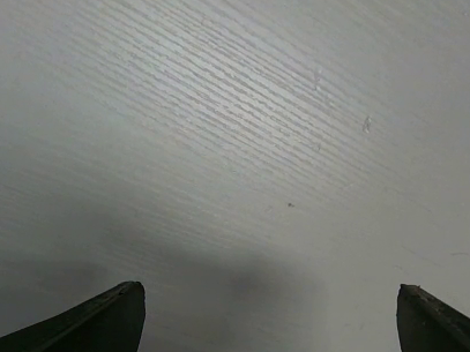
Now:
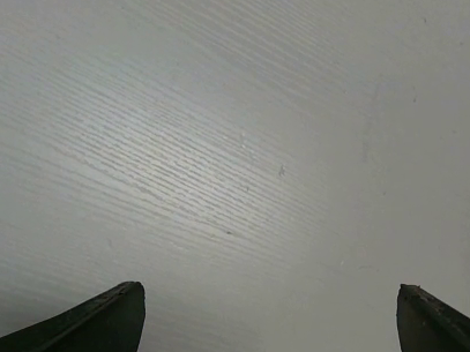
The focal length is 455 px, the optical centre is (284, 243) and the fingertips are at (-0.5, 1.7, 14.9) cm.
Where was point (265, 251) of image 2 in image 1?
[335, 229]
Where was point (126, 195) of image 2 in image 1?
[159, 151]
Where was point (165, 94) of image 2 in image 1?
[216, 8]
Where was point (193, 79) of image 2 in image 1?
out of view
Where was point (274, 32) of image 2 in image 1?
out of view
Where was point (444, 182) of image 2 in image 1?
out of view
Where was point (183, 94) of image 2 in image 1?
[240, 8]
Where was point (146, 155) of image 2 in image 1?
[186, 96]
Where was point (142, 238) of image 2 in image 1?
[178, 207]
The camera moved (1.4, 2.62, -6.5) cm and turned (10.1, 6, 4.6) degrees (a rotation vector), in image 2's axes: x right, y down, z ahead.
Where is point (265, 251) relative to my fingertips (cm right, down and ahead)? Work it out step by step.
Same point in image 1: (335, 229)
Lens distortion: small
Without the rotation = (335, 229) rotated by (-10.1, -6, -4.6) degrees = (289, 307)
Parallax in y = 307 - 251 = 56 px
Pixels from centre = 307 - 243 = 64 px
Depth = (focal length * move down - pixels from centre * move ahead) / parallax = (455 * 2.62 - 64 * (-6.5)) / 56 = (1192.1 - (-416)) / 56 = 1608.1 / 56 = 28.7 cm
Right of the camera = (x - centre x) * depth / focal length = (265 - 284) * 28.7 / 455 = -1.2 cm
Down from the camera = (y - centre y) * depth / focal length = (251 - 243) * 28.7 / 455 = 0.5 cm
From the fingertips = (right, down, depth) - fingertips = (-1.2, 0.5, 28.7) - (-0.5, 1.7, 14.9) = (-0.7, -1.2, 13.8) cm
Would the fingertips close on that exact spot? no
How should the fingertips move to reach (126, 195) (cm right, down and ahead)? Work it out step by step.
Same point in image 1: (159, 151)
Lens distortion: small
Without the rotation = (159, 151) rotated by (-10.1, -6, -4.6) degrees = (105, 243)
Parallax in y = 243 - 195 = 48 px
Pixels from centre = 243 - 243 = 0 px
Depth = (focal length * move down - pixels from centre * move ahead) / parallax = (455 * 2.62 - 0 * (-6.5)) / 48 = (1192.1 - 0) / 48 = 1192.1 / 48 = 24.8 cm
Right of the camera = (x - centre x) * depth / focal length = (126 - 284) * 24.8 / 455 = -8.6 cm
Down from the camera = (y - centre y) * depth / focal length = (195 - 243) * 24.8 / 455 = -2.6 cm
From the fingertips = (right, down, depth) - fingertips = (-8.6, -2.6, 24.8) - (-0.5, 1.7, 14.9) = (-8.1, -4.3, 9.9) cm
Would the fingertips close on that exact spot? no
